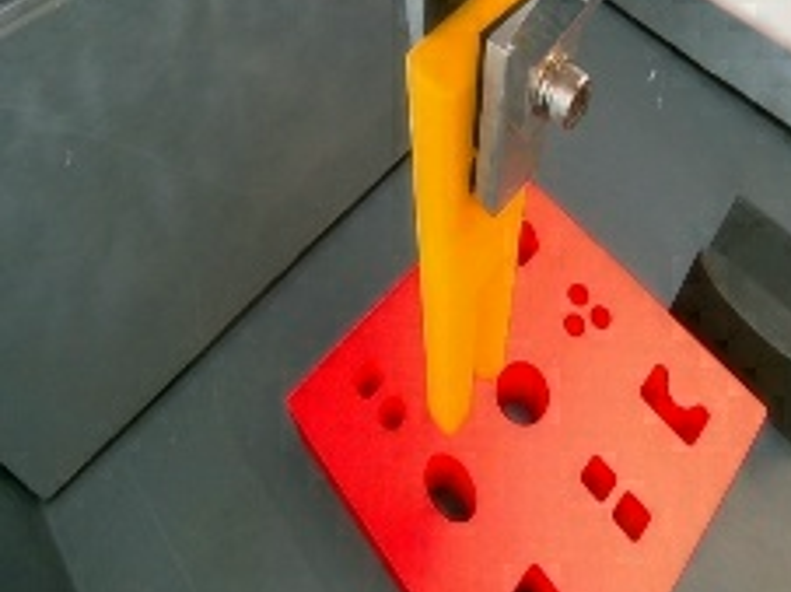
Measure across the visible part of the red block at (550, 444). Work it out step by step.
Real size ≈ 23.0 cm
Edges: (404, 591), (674, 321)
Size in pixels = √((674 - 404)² + (591 - 321)²) = 382 px
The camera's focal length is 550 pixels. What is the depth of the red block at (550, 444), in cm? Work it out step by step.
Distance from the camera = focal length × real size / size in pixels = 550 × 23.0 / 382 = 33.1 cm
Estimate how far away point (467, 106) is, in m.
0.129
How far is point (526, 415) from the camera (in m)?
0.406
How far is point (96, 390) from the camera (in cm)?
39.4
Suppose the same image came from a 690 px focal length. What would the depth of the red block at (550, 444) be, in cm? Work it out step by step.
Distance from the camera = focal length × real size / size in pixels = 690 × 23.0 / 382 = 41.5 cm
